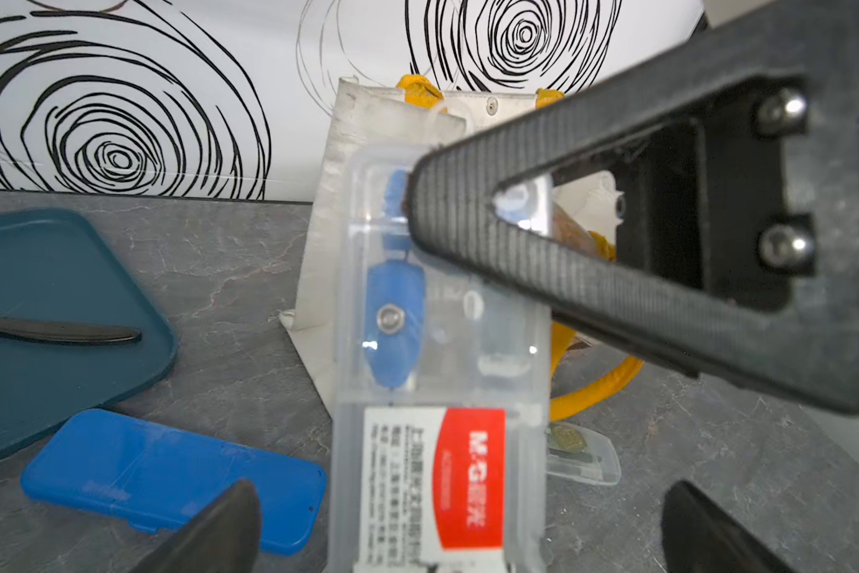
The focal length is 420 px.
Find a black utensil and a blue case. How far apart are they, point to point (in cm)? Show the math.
Black utensil: at (45, 332), depth: about 29.8 cm
Blue case: at (141, 472), depth: about 24.7 cm
Difference in the image plane: about 12.8 cm
Depth difference = 29.8 - 24.7 = 5.1 cm
Total distance = sqrt(difference in the image plane^2 + depth difference^2) = sqrt(12.8^2 + 5.1^2) = 13.8 cm
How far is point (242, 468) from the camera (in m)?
0.265
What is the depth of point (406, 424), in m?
0.079
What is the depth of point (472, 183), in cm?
7.5
